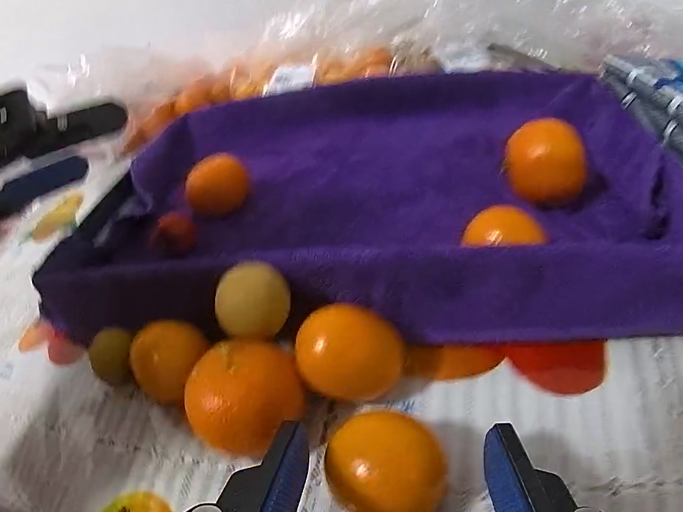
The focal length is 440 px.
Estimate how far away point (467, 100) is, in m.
0.281
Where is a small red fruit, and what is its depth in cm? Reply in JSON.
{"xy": [173, 232], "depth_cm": 21.1}
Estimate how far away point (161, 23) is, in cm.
40.1
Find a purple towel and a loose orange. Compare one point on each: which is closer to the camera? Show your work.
Purple towel: at (386, 141), depth ~ 27.7 cm
Loose orange: at (386, 470), depth ~ 10.8 cm
Comparison: 10.8 < 27.7
Answer: loose orange
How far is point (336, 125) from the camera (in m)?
0.300
